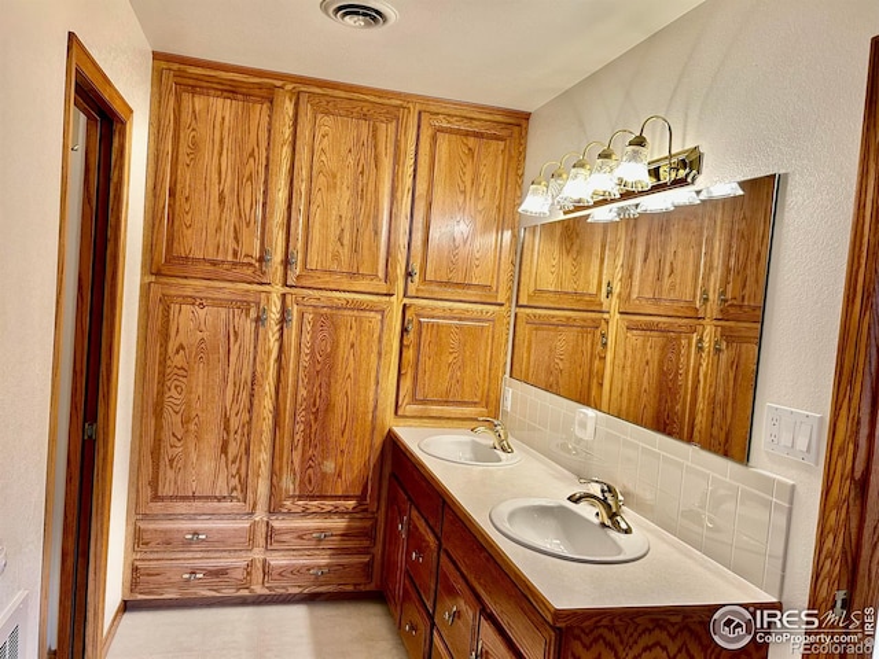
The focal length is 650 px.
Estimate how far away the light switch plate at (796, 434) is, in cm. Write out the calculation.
Edges: (763, 428), (819, 441)
Real span ≈ 12.9 cm
Apparent span = √((819 − 763)² + (441 − 428)²) = 57 px
Depth = focal length × real span ÷ apparent span = 650 × 12.9 ÷ 57 = 147.1 cm
